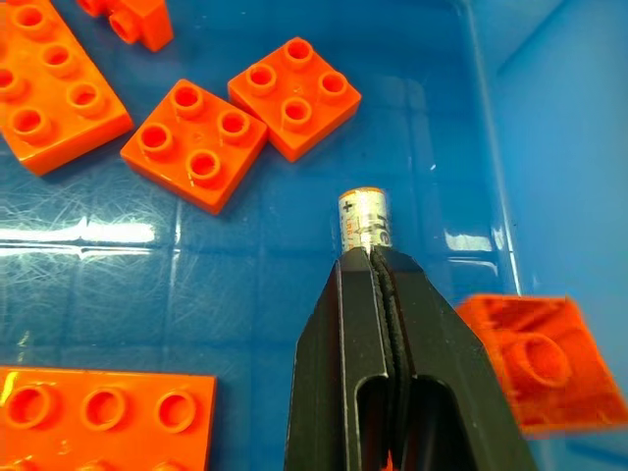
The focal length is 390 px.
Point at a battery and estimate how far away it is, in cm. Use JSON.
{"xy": [364, 221], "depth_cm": 10.6}
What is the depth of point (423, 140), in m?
0.141
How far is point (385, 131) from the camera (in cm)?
14.0
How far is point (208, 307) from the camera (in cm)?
11.0
